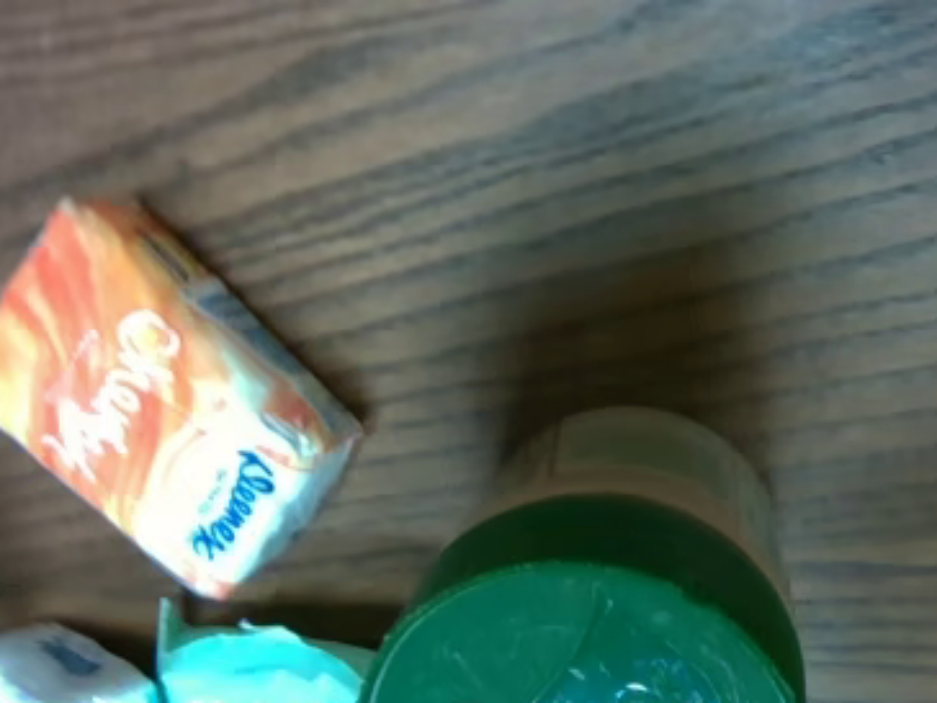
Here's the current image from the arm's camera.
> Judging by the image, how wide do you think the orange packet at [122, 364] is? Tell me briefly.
Edge to edge, the orange packet at [122, 364] spans 5.3 centimetres.
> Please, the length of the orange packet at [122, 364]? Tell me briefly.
The physical length of the orange packet at [122, 364] comes to roughly 7.7 centimetres.
